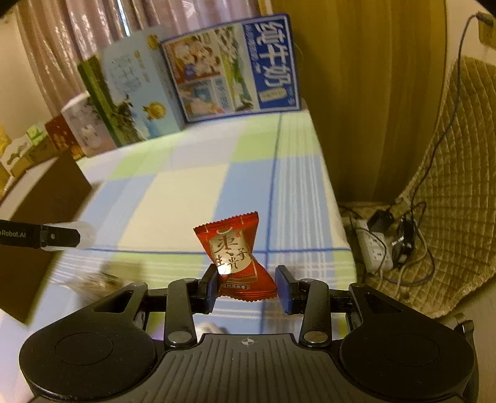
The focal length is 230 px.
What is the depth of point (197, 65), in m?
0.415
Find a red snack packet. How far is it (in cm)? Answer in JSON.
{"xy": [228, 241], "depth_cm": 14.4}
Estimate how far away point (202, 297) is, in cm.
9.4
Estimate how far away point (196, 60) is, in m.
0.407
